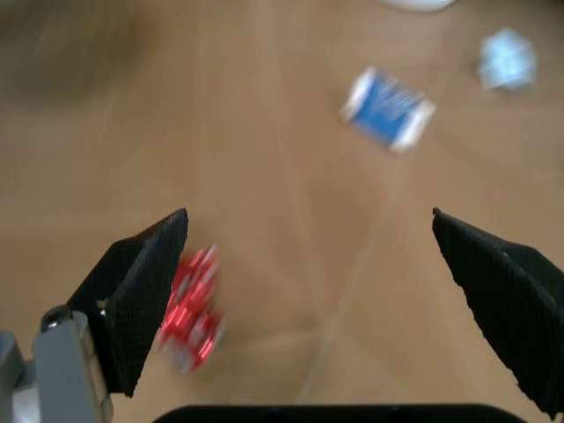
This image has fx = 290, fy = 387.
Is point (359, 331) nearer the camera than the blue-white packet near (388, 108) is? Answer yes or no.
yes
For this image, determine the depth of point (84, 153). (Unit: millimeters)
420
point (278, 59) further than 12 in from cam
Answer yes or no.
yes
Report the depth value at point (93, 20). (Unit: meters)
0.589
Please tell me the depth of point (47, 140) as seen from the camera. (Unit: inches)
16.7
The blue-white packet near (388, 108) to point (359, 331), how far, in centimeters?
28.1
